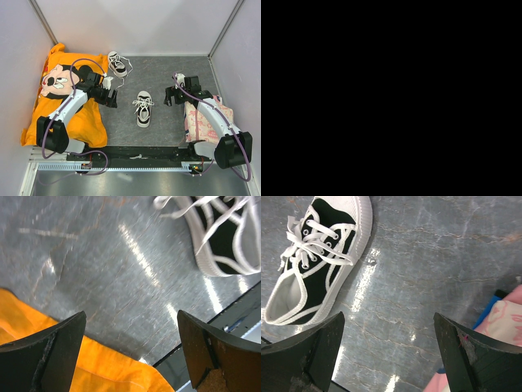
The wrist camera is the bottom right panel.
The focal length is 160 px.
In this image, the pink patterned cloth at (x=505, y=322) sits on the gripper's right.
